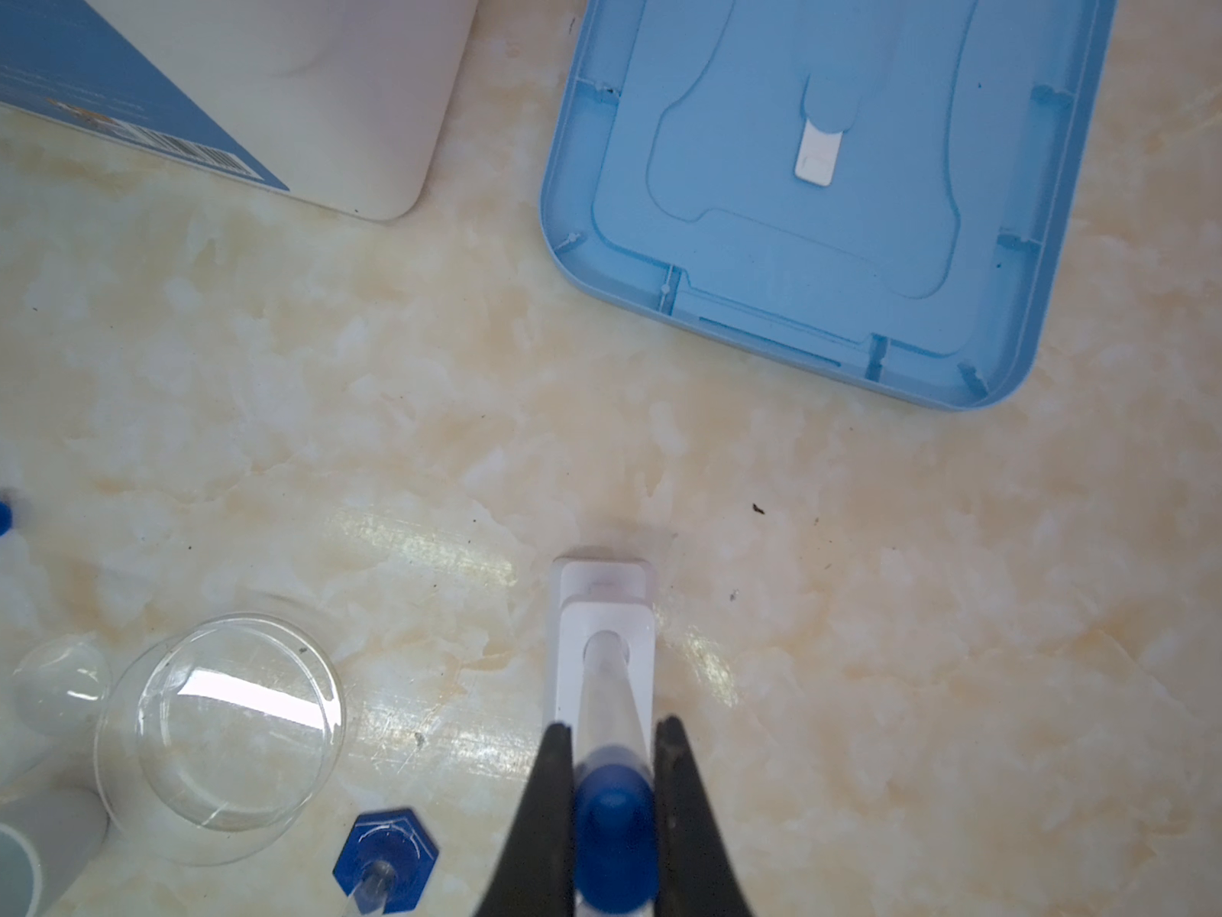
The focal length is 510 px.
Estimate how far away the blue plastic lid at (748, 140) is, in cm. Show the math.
Physical span ≈ 24.9 cm
Opposite edges: (563, 99), (1068, 213)
Span in the image = √((1068 − 563)² + (213 − 99)²) = 518 px
Depth = focal length × physical span ÷ span in the image = 510 × 24.9 ÷ 518 = 24.5 cm
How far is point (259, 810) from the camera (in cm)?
22.5
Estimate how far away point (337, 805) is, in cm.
22.8
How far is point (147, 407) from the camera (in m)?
0.229
